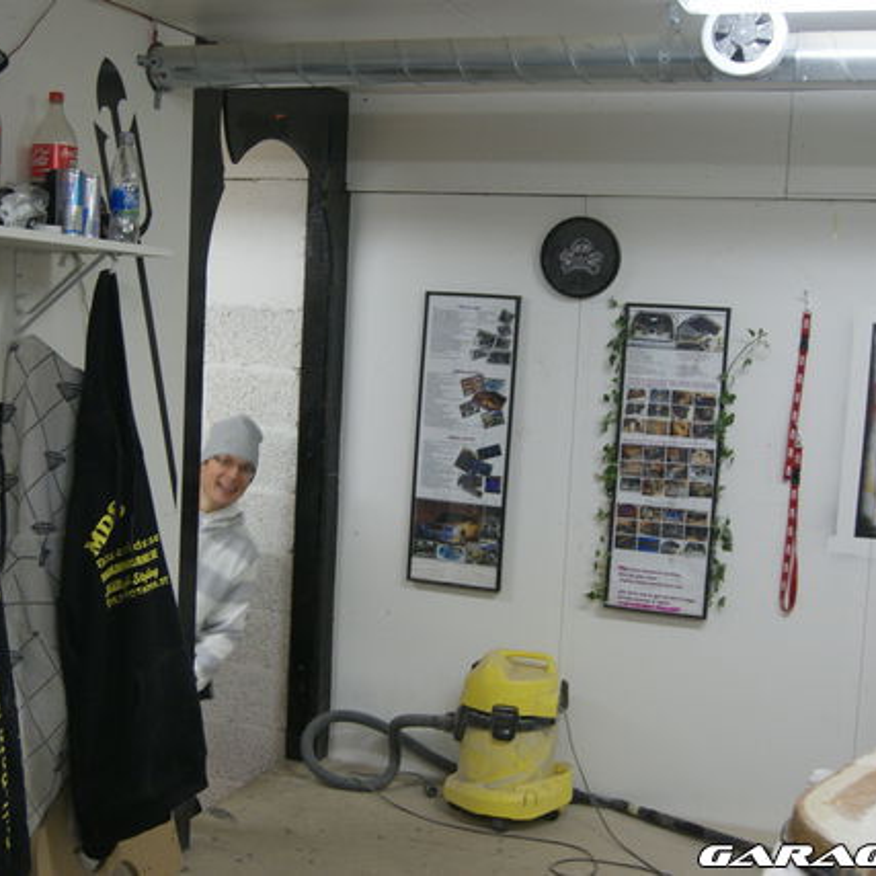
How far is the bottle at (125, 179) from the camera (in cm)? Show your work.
Endpoints: (124, 131), (128, 241)
Physical span ≈ 23.7 cm
Apparent span = sqrt((128 - 124)^2 + (241 - 131)^2) = 110 px
Focal length ≈ 1420 px
Depth = focal length * physical span / apparent span = 1420 * 23.7 / 110 = 305.9 cm
